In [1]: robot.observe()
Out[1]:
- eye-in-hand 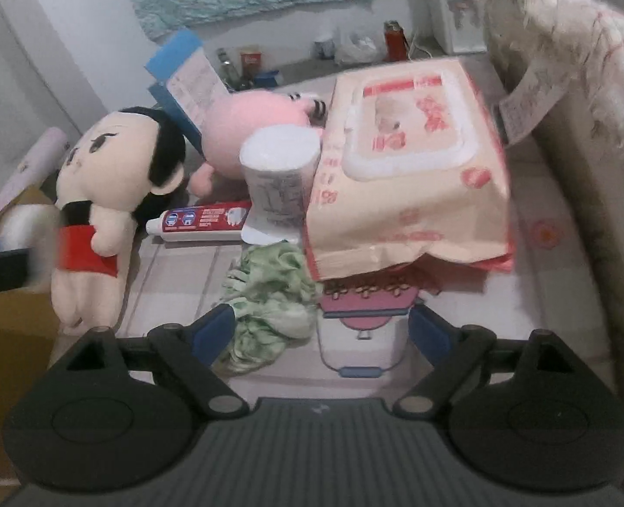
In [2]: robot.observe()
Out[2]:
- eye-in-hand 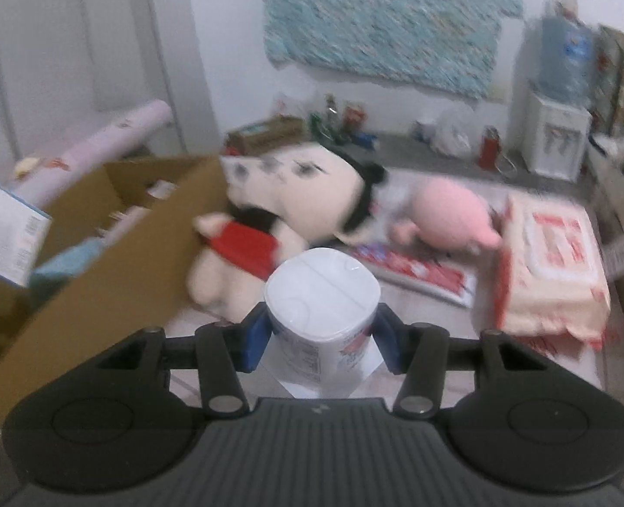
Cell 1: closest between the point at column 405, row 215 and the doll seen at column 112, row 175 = point at column 405, row 215
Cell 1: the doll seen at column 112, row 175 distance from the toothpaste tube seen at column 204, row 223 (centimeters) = 9.5
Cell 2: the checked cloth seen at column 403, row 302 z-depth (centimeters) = 30.8
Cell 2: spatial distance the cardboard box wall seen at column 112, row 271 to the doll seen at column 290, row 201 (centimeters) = 17.9
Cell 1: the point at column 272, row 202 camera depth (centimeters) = 19.2
